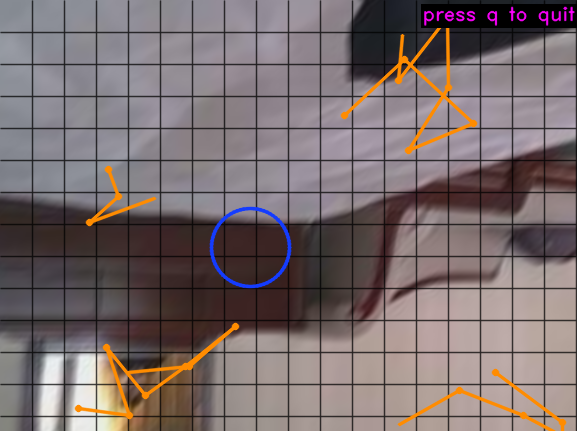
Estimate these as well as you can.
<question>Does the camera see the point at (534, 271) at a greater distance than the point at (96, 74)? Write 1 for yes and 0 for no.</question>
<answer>1</answer>
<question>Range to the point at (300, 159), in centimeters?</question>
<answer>107</answer>
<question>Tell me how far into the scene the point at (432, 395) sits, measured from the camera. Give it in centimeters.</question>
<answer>403</answer>
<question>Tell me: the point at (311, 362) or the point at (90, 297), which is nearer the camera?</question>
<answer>point at (90, 297)</answer>
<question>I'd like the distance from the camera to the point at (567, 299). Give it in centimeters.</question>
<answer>438</answer>
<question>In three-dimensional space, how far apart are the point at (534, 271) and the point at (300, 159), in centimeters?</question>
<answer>350</answer>
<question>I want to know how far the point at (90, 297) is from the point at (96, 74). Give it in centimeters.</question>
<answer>240</answer>
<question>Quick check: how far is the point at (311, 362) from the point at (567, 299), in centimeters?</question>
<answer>148</answer>
